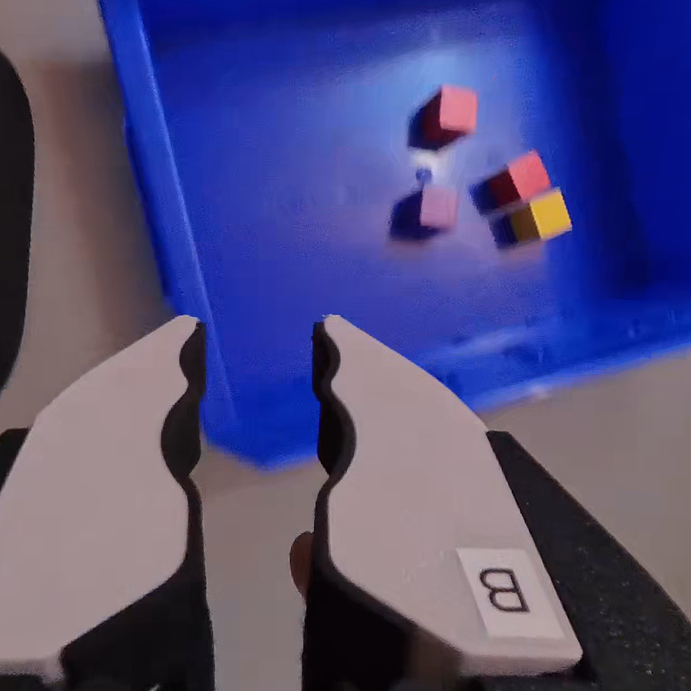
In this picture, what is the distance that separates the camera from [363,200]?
33.4cm

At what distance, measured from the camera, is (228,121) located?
1.016 feet

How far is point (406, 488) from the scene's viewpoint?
0.09m

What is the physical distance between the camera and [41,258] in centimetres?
28.1

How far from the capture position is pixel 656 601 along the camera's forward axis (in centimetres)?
7.5

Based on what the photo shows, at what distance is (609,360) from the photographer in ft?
0.85

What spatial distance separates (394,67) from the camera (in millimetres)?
340

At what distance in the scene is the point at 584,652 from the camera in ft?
0.22
